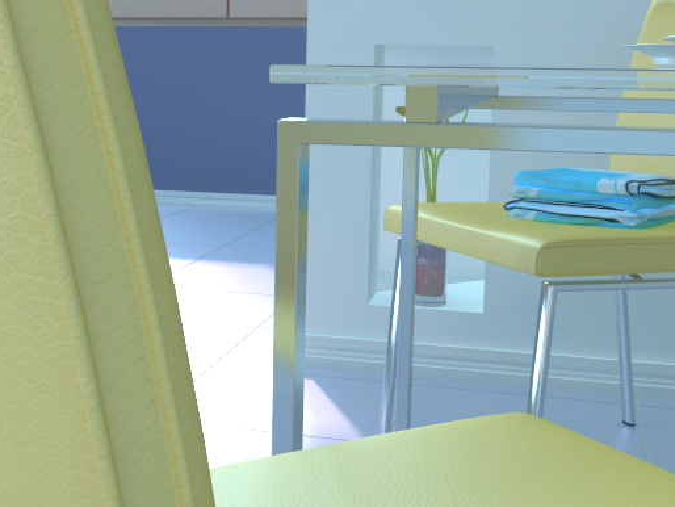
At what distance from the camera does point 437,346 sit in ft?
7.31

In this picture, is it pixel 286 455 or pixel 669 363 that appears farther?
pixel 669 363

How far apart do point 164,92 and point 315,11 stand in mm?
2459

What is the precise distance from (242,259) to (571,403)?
1528mm

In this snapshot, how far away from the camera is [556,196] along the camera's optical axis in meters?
1.60

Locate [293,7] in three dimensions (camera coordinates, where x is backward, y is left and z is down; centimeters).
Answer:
(-444, 17, -94)

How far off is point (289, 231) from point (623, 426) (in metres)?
1.34

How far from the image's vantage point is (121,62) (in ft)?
0.68

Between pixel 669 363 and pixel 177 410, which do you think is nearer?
pixel 177 410

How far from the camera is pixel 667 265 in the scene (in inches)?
59.4

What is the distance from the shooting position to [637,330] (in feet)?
7.10

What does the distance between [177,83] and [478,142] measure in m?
3.89

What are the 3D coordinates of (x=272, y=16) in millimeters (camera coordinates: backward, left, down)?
(-4460, 250, -913)

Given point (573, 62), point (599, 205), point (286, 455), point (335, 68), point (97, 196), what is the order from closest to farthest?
point (97, 196), point (286, 455), point (335, 68), point (599, 205), point (573, 62)

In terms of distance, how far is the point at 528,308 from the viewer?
2.19m

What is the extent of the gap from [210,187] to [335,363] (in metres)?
2.40

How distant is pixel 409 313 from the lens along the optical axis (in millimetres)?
1423

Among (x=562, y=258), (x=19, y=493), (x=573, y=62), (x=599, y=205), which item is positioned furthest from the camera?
(x=573, y=62)

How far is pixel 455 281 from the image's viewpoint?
251 centimetres

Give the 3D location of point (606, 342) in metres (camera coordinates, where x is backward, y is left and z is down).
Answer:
(-2.18, -0.48, 0.16)

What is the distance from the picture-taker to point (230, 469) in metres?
0.62

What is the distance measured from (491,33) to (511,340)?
22.2 inches
